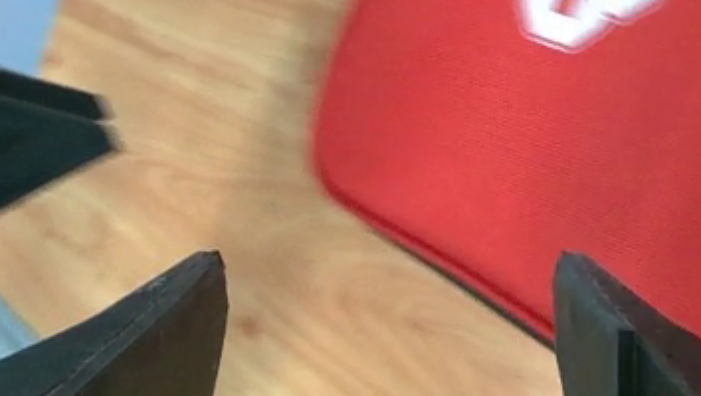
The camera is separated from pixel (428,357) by 0.447 meters.
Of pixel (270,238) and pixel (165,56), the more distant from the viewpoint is pixel (165,56).
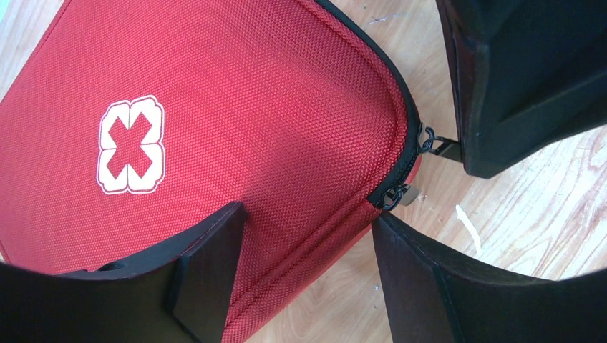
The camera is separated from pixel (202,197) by 0.152 meters.
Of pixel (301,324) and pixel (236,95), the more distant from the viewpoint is pixel (301,324).
